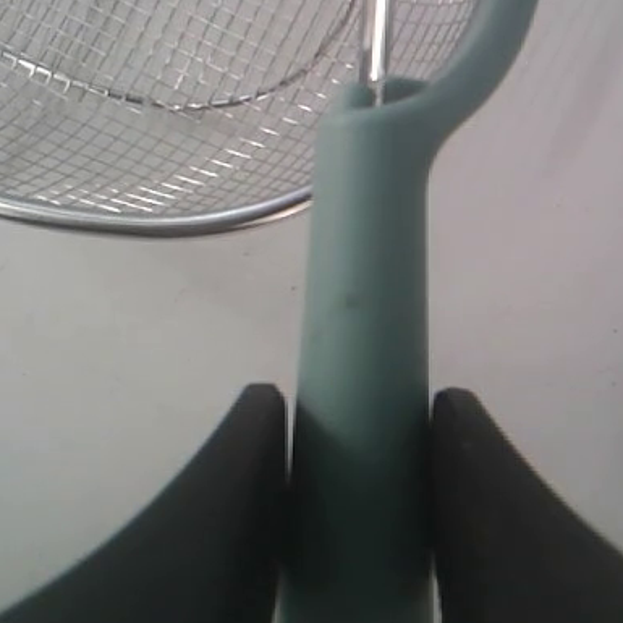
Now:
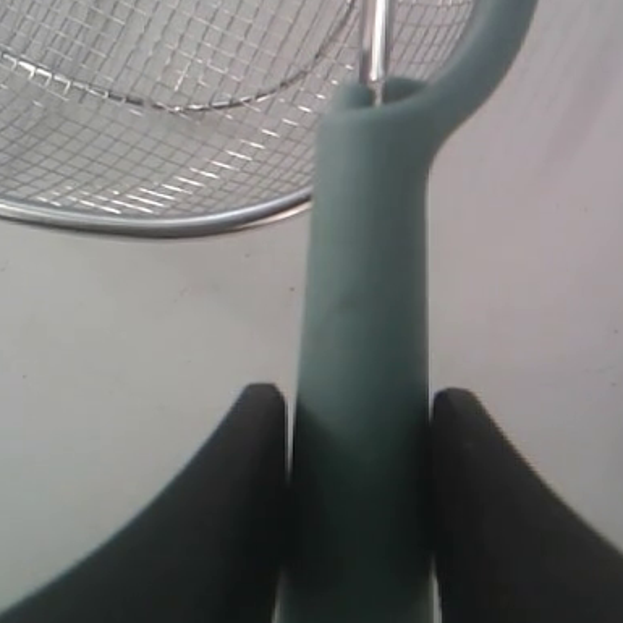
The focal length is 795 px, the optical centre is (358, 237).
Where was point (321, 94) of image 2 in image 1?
[321, 93]
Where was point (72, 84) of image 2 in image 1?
[71, 83]
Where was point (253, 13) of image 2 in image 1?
[253, 12]
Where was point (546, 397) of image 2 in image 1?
[546, 397]
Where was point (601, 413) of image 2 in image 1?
[601, 413]
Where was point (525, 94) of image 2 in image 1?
[525, 93]
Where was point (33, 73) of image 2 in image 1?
[33, 72]
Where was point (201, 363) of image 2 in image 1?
[200, 362]
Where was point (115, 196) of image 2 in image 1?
[115, 195]
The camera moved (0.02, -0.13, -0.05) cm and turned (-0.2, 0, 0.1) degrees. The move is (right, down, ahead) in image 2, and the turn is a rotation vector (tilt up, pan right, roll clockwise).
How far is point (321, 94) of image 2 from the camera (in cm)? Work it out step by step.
Match in image 1: (321, 93)
Lens distortion: small
With the camera's turn undone = (321, 93) rotated by (0.2, 0, -0.1) degrees = (321, 90)
Parallax in y = 90 - 94 = -4 px, too small to triangulate
Depth by eye ~ 27.3 cm
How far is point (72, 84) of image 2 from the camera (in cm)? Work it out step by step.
Match in image 1: (71, 83)
Lens distortion: small
With the camera's turn undone = (71, 83) rotated by (0.2, 0, -0.1) degrees = (71, 81)
Parallax in y = 81 - 84 = -3 px, too small to triangulate
Depth by eye ~ 28.3 cm
